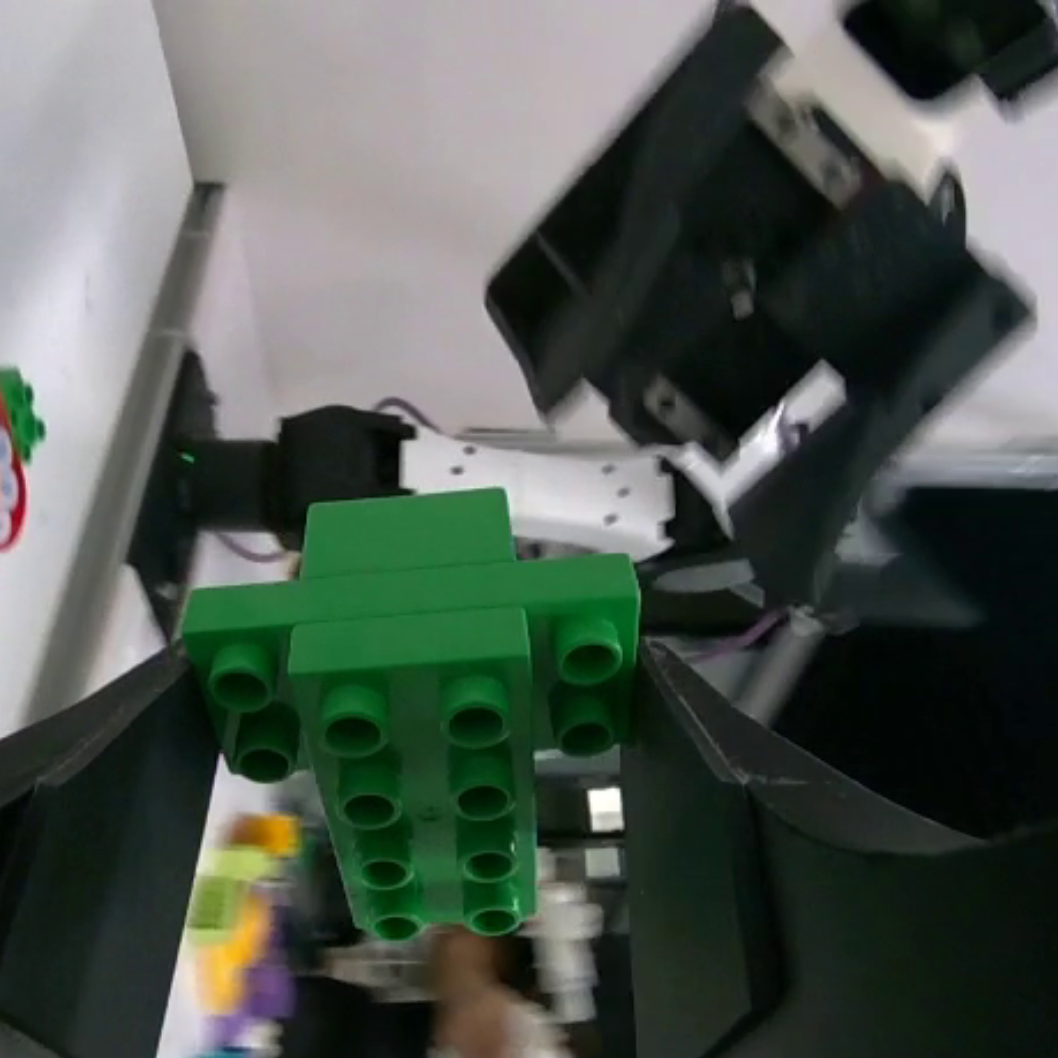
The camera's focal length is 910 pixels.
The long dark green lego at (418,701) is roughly 31 mm across.
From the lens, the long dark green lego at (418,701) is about 121 mm away.
